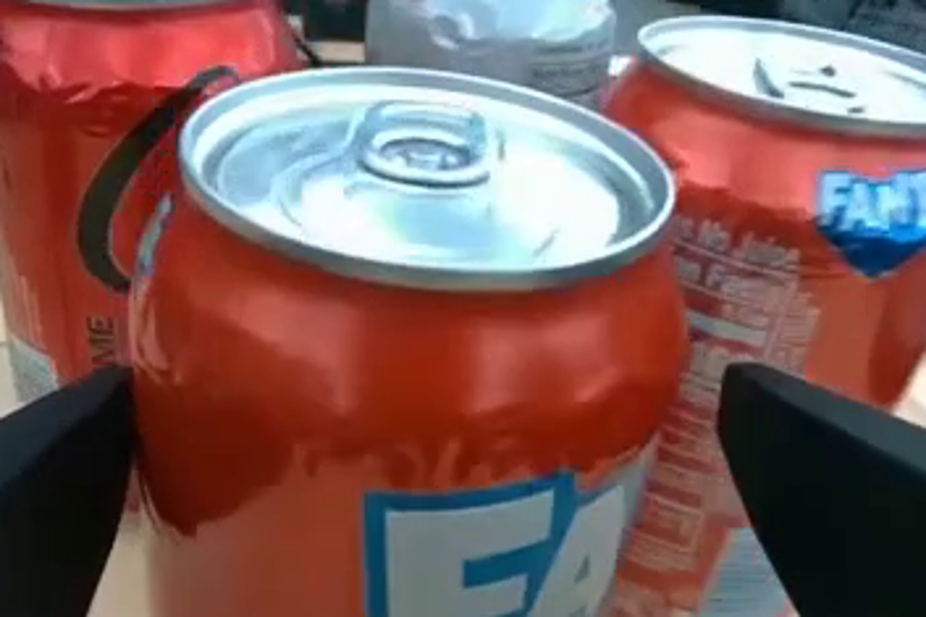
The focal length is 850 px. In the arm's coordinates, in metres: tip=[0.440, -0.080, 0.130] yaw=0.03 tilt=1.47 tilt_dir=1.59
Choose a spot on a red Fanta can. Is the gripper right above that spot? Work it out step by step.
Red Fanta can: at (418, 376)
Going straight down, the gripper lands at: (446, 393)
Error right in the image ≈ -0.006 m
Error up in the image ≈ -0.015 m
Image right, in the arm's axes = (cos(yaw), sin(yaw)) = (cos(0.03), sin(0.03)) = (1.000, 0.030)
Image up, in the arm's axes = (-sin(yaw), cos(yaw)) = (-0.030, 1.000)
Move = error right × image right + error up × image up = -0.006 × (1.000, 0.030) + (-0.015) × (-0.030, 1.000) = (-0.006, -0.015) m
Target = tip + move = (0.440, -0.080) + (-0.006, -0.015) = (0.434, -0.095) m
Distance to move = √((-0.006)² + (-0.015)²) = 0.016 m
Lined up (within 0.02 m)? 0.016 < 0.02, so yes
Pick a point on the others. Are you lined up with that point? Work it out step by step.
Others: at (116, 166)
Going straight down, the gripper lands at: (446, 393)
Error right in the image ≈ -0.056 m
Error up in the image ≈ 0.056 m
Image right, in the arm's axes = (cos(yaw), sin(yaw)) = (cos(0.03), sin(0.03)) = (1.000, 0.030)
Image up, in the arm's axes = (-sin(yaw), cos(yaw)) = (-0.030, 1.000)
Move = error right × image right + error up × image up = -0.056 × (1.000, 0.030) + 0.056 × (-0.030, 1.000) = (-0.058, 0.054) m
Target = tip + move = (0.440, -0.080) + (-0.058, 0.054) = (0.382, -0.026) m
Distance to move = √((-0.058)² + 0.054²) = 0.079 m
Lined up (within 0.02 m)? 0.079 ≥ 0.02, so no
